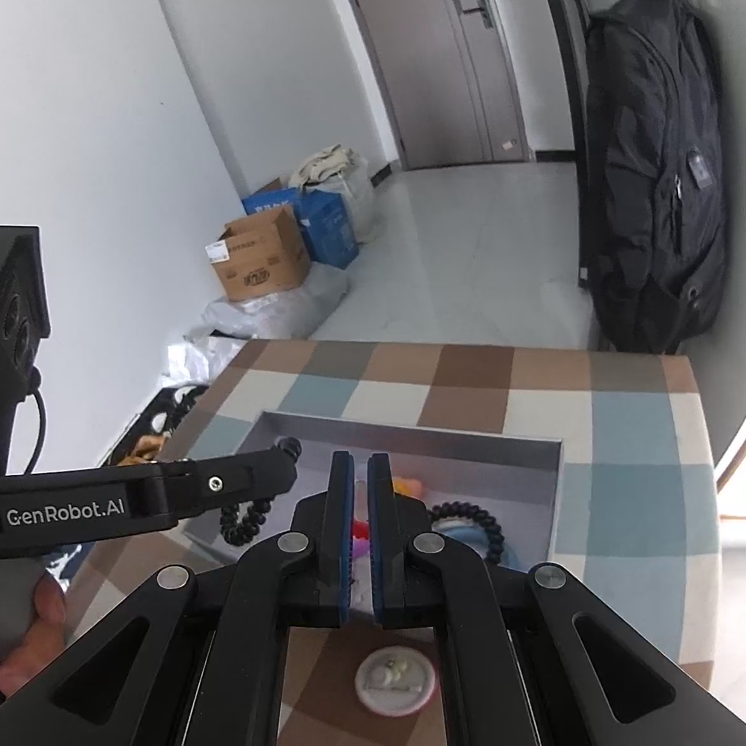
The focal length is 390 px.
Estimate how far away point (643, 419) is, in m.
0.215
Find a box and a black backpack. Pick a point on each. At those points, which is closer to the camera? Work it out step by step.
Box: at (261, 255), depth ≈ 111.2 cm
Black backpack: at (655, 224), depth ≈ 29.4 cm
Comparison: 29.4 < 111.2
Answer: black backpack
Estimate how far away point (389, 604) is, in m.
0.066
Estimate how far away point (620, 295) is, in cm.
39.0
